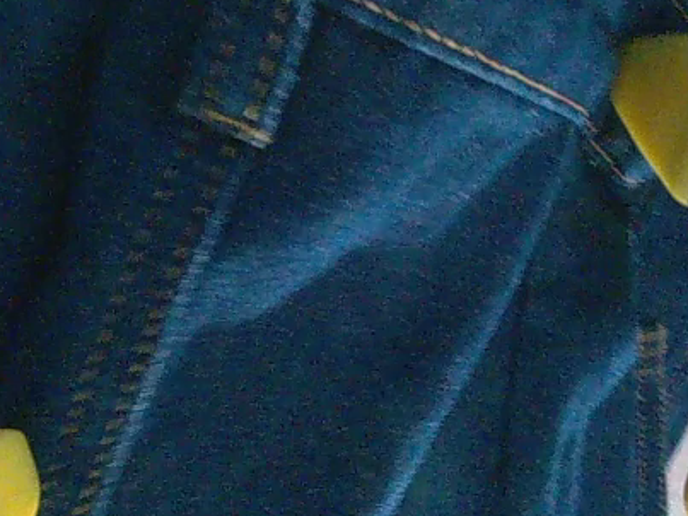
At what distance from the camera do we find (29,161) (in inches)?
4.83

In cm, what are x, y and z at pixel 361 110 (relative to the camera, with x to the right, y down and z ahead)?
(0.3, -2.9, 12.8)

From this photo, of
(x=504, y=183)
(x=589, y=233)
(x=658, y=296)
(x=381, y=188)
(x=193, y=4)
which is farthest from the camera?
(x=658, y=296)

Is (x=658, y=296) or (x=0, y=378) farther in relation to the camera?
(x=658, y=296)

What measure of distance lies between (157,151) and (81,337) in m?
0.037

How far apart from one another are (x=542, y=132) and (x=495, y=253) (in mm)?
33

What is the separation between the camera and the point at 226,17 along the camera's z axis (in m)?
0.110

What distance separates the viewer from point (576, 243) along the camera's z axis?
200 millimetres

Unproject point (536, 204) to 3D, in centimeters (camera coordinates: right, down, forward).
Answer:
(5.1, -1.4, 17.3)

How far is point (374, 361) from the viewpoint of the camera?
6.51 inches

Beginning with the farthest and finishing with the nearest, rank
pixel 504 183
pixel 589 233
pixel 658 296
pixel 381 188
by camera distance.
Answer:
1. pixel 658 296
2. pixel 589 233
3. pixel 504 183
4. pixel 381 188

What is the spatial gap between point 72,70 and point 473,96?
3.19 inches

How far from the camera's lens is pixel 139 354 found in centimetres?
12.3

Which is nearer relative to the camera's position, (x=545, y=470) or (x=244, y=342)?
(x=244, y=342)

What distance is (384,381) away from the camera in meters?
0.167

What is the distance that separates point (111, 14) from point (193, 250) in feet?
0.151

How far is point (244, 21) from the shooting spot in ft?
0.362

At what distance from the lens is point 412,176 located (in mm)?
145

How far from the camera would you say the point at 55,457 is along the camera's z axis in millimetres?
123

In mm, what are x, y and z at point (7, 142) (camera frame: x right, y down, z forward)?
(-61, -21, 120)

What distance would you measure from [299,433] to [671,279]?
0.144m
